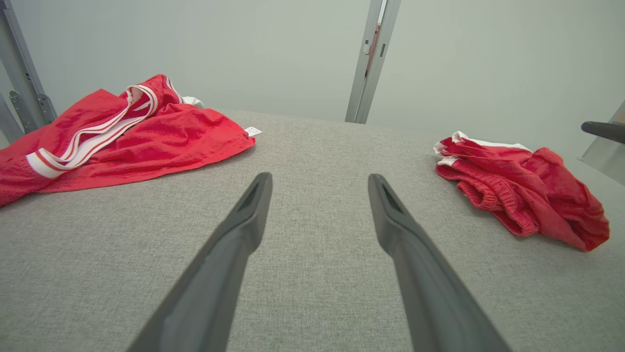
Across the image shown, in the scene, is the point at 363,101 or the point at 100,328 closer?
the point at 100,328

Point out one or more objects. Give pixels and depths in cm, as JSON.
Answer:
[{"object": "garment", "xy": [522, 190], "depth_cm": 26.0}]

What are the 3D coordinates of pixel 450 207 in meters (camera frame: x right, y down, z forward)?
(0.168, 0.048, 0.288)

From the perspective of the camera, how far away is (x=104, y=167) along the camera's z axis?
26.1 centimetres

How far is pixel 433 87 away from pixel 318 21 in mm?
418

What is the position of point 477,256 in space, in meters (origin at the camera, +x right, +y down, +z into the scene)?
(0.167, 0.090, 0.236)

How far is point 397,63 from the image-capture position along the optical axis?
720 millimetres

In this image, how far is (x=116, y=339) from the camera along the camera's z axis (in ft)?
0.490

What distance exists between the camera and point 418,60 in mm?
716

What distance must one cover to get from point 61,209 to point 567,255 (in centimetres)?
53.7

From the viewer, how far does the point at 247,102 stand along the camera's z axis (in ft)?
2.511

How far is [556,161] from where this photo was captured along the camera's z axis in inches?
10.76

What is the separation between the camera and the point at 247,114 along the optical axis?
45.3cm

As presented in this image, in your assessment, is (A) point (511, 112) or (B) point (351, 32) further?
(A) point (511, 112)

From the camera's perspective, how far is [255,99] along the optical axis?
0.761 m

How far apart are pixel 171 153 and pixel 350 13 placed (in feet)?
1.985

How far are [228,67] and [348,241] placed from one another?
0.668 m

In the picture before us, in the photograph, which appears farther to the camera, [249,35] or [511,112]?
[511,112]
